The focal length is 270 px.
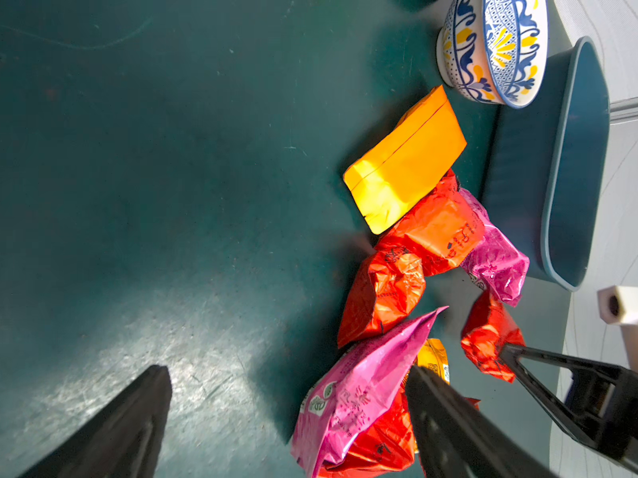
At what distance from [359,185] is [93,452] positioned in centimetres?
18.0

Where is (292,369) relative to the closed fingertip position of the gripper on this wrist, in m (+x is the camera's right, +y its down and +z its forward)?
(-0.009, 0.035, 0.090)

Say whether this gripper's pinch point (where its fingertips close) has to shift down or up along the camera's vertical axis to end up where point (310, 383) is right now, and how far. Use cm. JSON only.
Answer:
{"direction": "down", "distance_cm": 4.9}

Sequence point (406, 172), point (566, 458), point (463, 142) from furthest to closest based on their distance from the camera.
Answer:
point (566, 458), point (463, 142), point (406, 172)

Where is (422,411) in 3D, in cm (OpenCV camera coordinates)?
(3.4, 5.4, 9.5)

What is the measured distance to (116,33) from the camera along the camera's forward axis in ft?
0.366

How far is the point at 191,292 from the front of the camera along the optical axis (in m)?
0.141

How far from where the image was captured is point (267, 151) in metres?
0.162

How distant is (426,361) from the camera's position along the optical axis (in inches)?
9.63

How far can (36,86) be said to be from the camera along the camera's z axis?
97 millimetres

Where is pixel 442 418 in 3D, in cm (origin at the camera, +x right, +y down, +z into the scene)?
(3.6, 5.0, 8.5)

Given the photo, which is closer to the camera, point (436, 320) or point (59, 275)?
point (59, 275)

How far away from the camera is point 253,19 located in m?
0.150

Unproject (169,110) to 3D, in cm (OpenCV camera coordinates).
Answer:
(-7.6, -6.1, 12.7)

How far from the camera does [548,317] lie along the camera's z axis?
494 mm

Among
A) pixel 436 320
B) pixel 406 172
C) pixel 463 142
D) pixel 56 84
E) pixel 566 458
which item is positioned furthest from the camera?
pixel 566 458

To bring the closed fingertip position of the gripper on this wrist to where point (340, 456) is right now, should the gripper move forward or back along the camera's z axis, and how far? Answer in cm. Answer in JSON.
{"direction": "forward", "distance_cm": 5.6}

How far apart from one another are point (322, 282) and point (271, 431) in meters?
0.099

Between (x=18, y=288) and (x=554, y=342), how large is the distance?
691 millimetres

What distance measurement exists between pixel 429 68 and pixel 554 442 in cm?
67.7

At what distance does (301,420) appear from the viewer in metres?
0.180

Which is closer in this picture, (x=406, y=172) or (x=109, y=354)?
(x=109, y=354)

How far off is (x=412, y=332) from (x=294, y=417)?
0.100 meters

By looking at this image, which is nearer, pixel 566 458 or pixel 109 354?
pixel 109 354

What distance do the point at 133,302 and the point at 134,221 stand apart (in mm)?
38

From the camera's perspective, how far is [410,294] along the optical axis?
200 mm

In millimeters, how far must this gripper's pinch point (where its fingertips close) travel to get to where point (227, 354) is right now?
77
